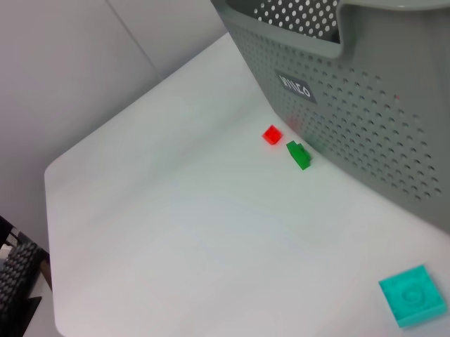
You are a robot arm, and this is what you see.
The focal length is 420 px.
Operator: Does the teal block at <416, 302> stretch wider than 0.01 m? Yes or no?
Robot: Yes.
